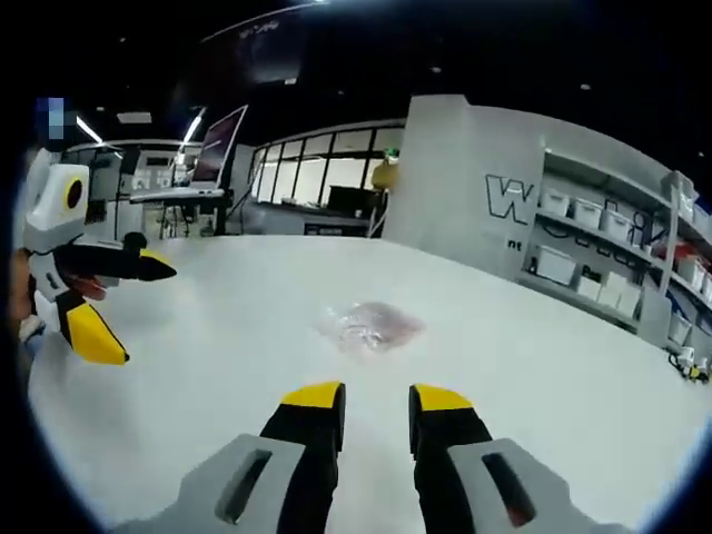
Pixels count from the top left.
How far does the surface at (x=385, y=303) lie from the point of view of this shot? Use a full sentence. The surface at (x=385, y=303) appears at a camera distance of 0.369 m.
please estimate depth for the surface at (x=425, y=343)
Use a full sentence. The picture puts the surface at (x=425, y=343) at a depth of 0.270 m.
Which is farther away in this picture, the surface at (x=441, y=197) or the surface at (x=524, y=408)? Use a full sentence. Given the surface at (x=441, y=197) and the surface at (x=524, y=408), the farther one from the lens is the surface at (x=441, y=197).
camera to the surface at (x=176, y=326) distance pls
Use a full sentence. Measured from the camera, the surface at (x=176, y=326) is 0.178 m away.
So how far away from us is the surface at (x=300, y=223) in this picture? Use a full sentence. The camera sees the surface at (x=300, y=223) at a depth of 2.230 m.
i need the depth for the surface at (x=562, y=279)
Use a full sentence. The camera is separated from the surface at (x=562, y=279) by 1.671 m.
